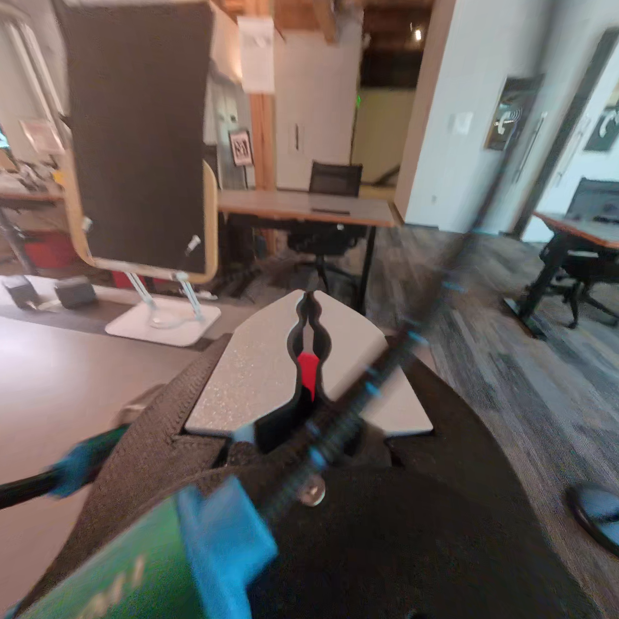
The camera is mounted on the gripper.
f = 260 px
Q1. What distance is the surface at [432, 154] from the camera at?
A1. Estimated at 380.8 centimeters.

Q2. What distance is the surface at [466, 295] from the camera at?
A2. Estimated at 239.0 centimeters.

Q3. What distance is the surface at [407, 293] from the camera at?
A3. Estimated at 238.1 centimeters.

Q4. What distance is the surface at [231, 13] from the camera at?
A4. Estimated at 492.0 centimeters.

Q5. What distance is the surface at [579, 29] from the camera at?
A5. Estimated at 292.5 centimeters.

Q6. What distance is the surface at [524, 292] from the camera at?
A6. Estimated at 249.8 centimeters.

